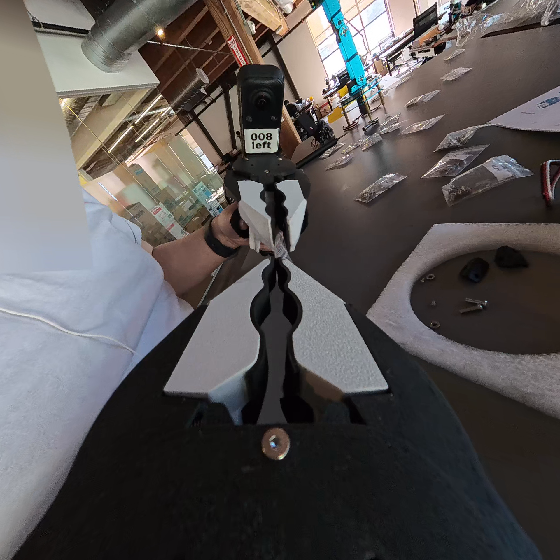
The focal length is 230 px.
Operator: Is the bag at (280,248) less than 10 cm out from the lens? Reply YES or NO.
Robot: NO
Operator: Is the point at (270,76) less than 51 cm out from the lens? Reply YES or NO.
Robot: YES
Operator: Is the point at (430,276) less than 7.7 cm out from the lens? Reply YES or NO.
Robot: NO
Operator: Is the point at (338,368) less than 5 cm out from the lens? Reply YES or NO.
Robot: NO
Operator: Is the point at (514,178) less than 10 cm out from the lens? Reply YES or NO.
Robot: NO
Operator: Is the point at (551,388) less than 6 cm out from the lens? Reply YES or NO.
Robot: NO
